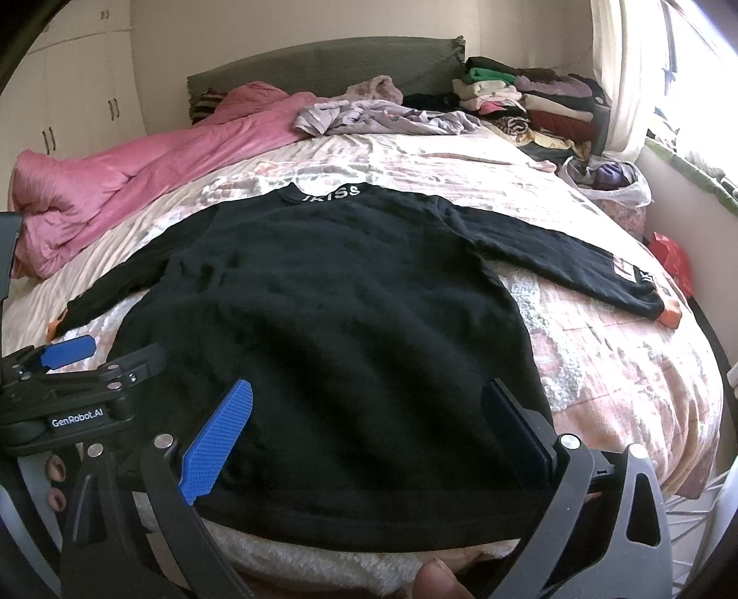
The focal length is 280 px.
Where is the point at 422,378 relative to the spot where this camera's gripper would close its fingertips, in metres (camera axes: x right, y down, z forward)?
(0.037, 0.016, 0.061)

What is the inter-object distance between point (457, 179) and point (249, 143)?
73.5cm

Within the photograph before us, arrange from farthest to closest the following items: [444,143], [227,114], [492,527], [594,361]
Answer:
[227,114], [444,143], [594,361], [492,527]

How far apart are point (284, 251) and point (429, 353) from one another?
209 millimetres

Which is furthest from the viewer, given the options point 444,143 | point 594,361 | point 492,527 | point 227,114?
point 227,114

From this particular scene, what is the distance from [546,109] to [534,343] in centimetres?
172.7

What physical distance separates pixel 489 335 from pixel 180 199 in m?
0.788

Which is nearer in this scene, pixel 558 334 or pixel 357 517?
pixel 357 517

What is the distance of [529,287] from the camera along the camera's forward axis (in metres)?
0.253

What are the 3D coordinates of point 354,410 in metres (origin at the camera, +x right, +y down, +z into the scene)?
(-0.009, 0.072, 0.180)

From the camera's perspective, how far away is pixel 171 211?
1.689ft

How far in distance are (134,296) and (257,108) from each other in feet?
5.195

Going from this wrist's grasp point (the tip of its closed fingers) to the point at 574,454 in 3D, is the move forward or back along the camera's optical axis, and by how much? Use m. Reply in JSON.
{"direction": "back", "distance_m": 0.075}

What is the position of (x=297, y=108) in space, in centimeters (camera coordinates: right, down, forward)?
(-29.1, -80.7, 94.5)

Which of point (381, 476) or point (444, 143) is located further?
point (444, 143)

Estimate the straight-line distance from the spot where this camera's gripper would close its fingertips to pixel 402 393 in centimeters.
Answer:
6.6

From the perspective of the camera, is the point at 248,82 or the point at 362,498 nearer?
the point at 362,498

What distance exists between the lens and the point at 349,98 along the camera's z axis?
4.417 ft

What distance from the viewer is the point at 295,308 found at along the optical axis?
240 millimetres

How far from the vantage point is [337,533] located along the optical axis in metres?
0.126

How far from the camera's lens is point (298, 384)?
0.194 m

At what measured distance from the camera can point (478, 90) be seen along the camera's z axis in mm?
1217

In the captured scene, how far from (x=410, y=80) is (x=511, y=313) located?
6.536 ft

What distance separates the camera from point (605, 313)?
0.227m

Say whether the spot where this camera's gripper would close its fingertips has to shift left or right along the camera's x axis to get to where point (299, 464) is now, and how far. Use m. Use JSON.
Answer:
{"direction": "left", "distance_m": 0.045}

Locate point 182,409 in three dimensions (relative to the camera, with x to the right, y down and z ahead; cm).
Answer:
(-14.5, 8.4, 17.7)

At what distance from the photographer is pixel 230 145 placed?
78.5cm
